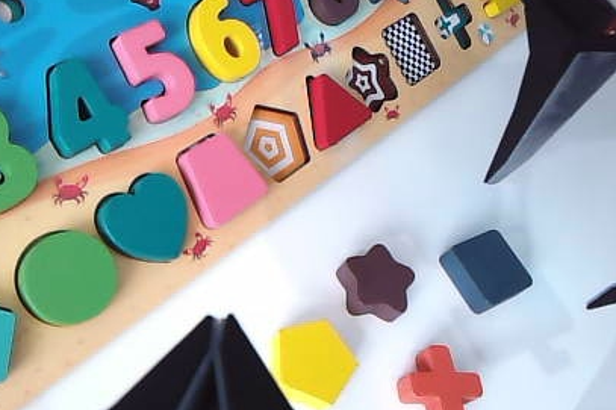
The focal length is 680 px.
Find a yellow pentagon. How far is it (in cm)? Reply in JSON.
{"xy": [312, 363], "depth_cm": 27.4}
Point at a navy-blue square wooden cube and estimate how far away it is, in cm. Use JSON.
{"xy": [480, 265], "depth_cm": 33.6}
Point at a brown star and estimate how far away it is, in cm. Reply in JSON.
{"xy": [373, 280], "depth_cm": 30.4}
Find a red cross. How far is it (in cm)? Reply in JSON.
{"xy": [444, 388], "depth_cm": 30.2}
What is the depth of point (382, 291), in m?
0.30
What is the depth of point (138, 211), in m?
0.26
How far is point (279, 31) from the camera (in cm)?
31.4
